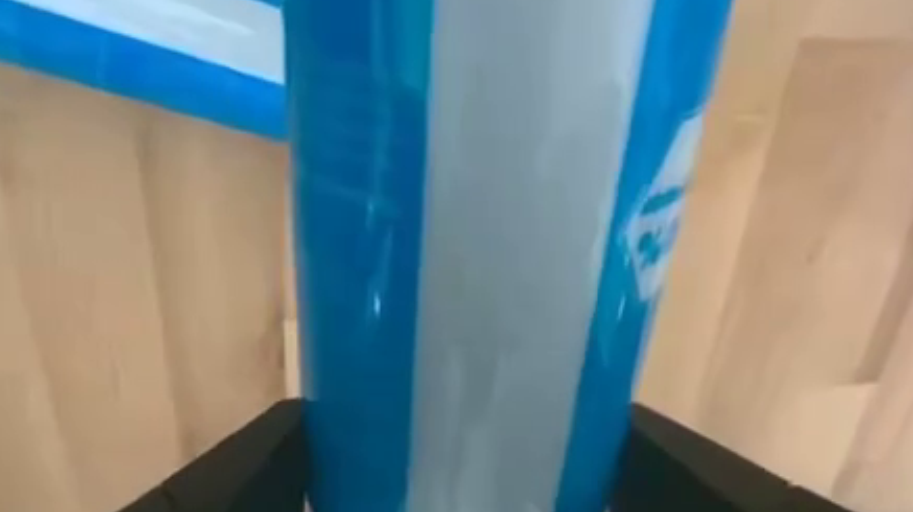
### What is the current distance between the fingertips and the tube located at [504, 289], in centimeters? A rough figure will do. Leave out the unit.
4

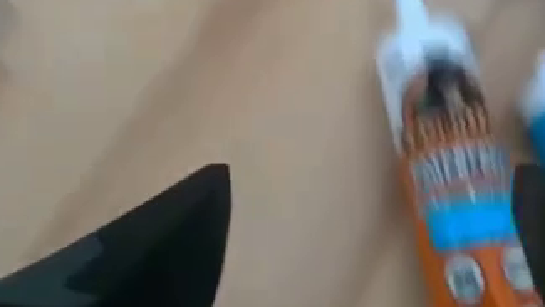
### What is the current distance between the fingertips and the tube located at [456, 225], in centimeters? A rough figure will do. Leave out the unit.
14

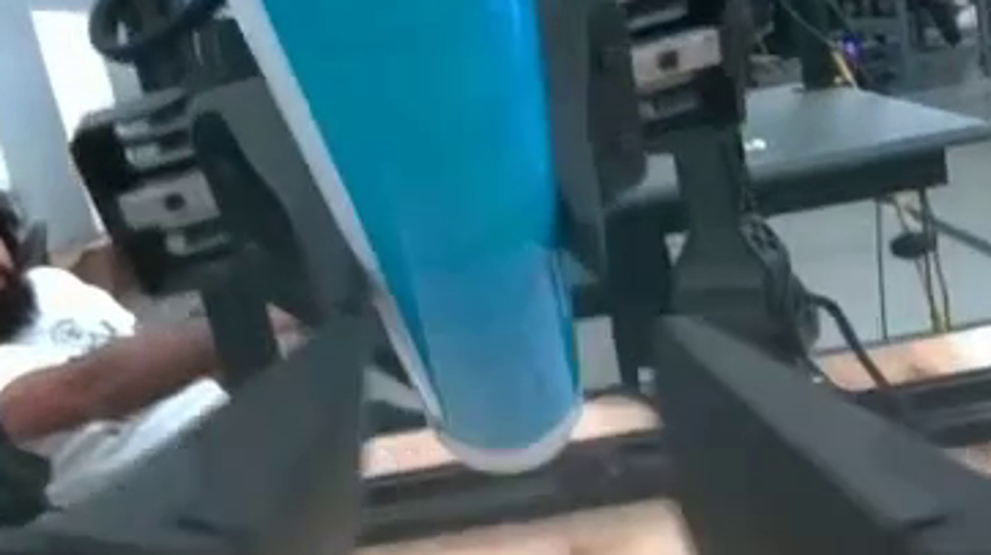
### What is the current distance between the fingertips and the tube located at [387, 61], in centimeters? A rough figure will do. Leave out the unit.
5

